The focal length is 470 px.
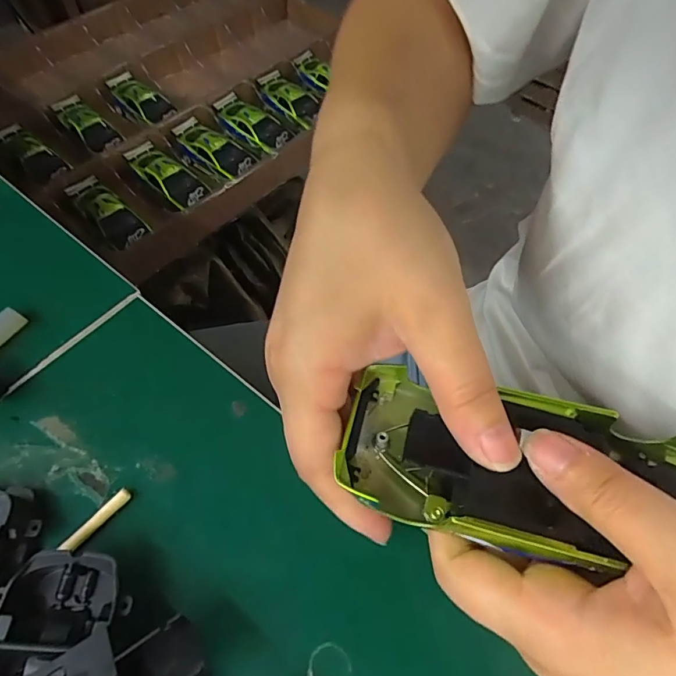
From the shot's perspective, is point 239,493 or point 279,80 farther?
point 279,80

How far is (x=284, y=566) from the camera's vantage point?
0.186m

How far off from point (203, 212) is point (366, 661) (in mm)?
500

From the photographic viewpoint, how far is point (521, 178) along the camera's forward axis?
1.261 m

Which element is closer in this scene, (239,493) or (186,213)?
(239,493)

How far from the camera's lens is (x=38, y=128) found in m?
0.614

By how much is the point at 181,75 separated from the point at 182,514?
2.457ft

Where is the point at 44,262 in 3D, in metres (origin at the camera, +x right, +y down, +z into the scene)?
(-0.159, -0.041, 0.253)

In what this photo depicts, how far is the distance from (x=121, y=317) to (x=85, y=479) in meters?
0.082

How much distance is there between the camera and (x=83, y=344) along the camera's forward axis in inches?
9.10

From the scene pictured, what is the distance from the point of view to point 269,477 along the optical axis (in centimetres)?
20.3

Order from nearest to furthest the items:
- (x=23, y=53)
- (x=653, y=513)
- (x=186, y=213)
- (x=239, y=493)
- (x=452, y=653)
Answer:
(x=653, y=513)
(x=452, y=653)
(x=239, y=493)
(x=186, y=213)
(x=23, y=53)

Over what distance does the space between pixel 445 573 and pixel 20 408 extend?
0.639 ft

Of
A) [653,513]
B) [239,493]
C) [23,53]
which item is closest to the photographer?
[653,513]

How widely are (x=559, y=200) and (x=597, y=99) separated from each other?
0.139 ft

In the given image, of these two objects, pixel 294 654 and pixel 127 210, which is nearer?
pixel 294 654

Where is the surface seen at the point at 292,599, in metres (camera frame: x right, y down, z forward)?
(-0.017, 0.101, 0.180)

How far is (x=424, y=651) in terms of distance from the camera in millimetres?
172

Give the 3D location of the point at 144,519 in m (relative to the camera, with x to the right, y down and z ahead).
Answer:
(-0.080, 0.075, 0.193)

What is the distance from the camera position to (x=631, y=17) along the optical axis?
0.182 m

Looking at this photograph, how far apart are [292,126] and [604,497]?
25.36 inches

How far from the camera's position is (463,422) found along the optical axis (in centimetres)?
15.1

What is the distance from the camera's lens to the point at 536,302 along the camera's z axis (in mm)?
244
